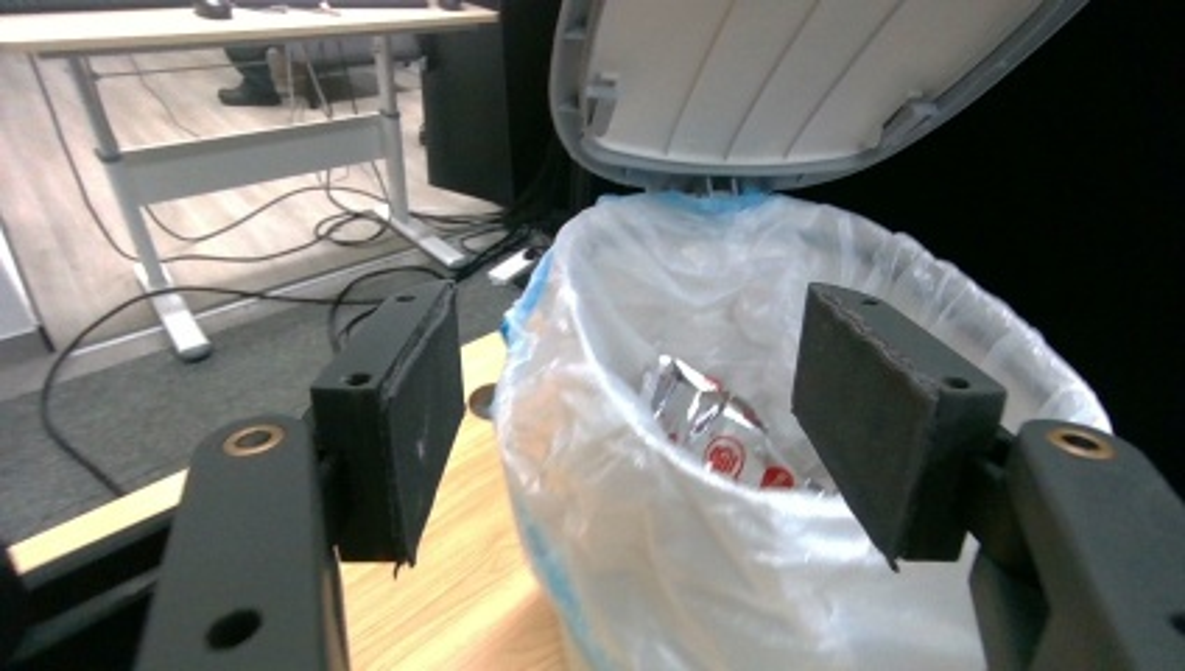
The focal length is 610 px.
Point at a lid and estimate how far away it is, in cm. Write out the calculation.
Location: (767, 93)
Opposite edges: (551, 95), (976, 95)
Size in the image = 976 − 551 = 425 px
True size ≈ 18.6 cm
Distance = focal length × true size ÷ size in the image = 610 × 18.6 ÷ 425 = 26.7 cm
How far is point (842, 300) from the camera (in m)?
0.103
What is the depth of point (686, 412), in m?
0.291
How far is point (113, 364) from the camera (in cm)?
143.2
